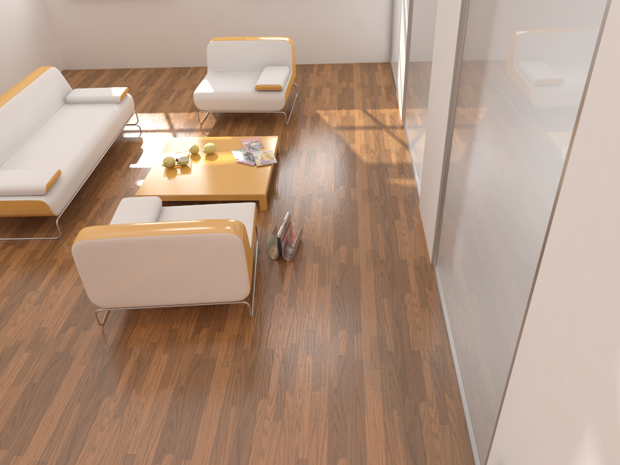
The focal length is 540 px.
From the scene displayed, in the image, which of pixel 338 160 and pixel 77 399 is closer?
pixel 77 399

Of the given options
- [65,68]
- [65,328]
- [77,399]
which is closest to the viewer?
[77,399]

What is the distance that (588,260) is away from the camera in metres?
1.23

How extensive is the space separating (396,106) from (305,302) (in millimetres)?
3106

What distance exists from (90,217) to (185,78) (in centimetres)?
306

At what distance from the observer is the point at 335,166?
465 centimetres

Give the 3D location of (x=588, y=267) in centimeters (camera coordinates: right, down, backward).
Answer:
(64, 8, -123)

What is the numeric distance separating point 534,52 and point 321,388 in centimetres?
186

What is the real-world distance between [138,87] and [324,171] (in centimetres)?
311

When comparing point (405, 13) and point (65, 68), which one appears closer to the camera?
point (405, 13)

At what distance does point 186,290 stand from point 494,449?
176 cm

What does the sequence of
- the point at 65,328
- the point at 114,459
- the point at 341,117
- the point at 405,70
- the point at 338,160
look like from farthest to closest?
the point at 341,117 → the point at 405,70 → the point at 338,160 → the point at 65,328 → the point at 114,459

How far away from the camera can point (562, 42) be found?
142 cm

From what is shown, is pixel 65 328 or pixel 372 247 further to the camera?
pixel 372 247

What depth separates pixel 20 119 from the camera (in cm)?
449

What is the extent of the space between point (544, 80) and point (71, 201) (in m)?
3.84

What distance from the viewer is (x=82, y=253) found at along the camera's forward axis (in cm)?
282

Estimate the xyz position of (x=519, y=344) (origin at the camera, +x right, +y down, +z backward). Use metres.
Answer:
(0.67, 0.36, -1.73)

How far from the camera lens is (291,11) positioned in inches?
256

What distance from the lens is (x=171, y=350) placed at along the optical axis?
3004 millimetres

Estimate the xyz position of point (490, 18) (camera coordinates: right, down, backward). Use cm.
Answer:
(72, -85, -214)

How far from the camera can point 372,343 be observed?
299cm

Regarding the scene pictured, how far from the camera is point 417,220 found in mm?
3937
